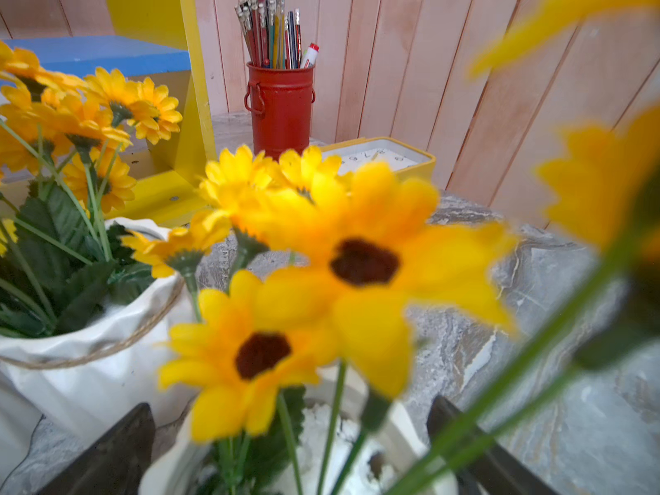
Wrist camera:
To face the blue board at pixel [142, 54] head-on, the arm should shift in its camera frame up.
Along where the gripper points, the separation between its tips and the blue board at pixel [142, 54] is 7.3 inches.
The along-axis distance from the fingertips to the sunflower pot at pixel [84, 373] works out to 0.7 inches.
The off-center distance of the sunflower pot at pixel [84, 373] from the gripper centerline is 3.3 inches to the left.
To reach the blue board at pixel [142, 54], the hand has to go left.
